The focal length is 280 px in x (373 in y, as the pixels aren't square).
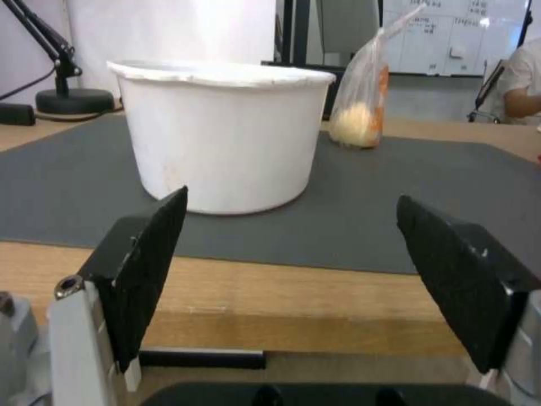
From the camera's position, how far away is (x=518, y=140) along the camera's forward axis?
0.639m

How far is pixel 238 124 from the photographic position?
0.705 feet

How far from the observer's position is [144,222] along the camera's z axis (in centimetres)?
9.6

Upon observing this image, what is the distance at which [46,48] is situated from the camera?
1.866ft

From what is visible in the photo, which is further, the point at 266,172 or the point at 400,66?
the point at 400,66

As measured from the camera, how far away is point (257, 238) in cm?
23.0

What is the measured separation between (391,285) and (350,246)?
0.044 m

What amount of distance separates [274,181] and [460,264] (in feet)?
0.584

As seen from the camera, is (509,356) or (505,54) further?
(505,54)

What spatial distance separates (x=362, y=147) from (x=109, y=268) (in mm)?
452

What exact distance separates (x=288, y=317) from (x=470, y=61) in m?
3.525

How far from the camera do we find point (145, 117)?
0.732 feet

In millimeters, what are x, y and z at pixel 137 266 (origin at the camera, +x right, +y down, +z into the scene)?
(-42, 15, 87)

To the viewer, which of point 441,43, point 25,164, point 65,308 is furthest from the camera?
point 441,43

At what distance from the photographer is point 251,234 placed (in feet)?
0.768

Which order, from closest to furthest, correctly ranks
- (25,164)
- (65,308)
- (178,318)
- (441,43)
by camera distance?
(65,308)
(178,318)
(25,164)
(441,43)

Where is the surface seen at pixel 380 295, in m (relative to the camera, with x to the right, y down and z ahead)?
(0.075, 0.047, 0.185)

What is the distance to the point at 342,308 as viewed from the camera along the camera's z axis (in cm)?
17.3

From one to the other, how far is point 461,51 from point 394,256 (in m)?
3.370

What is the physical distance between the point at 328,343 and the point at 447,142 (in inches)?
20.67

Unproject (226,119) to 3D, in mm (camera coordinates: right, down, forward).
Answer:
(-33, -48, 211)

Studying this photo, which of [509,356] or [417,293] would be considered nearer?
[509,356]

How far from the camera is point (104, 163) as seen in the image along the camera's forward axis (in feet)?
1.131
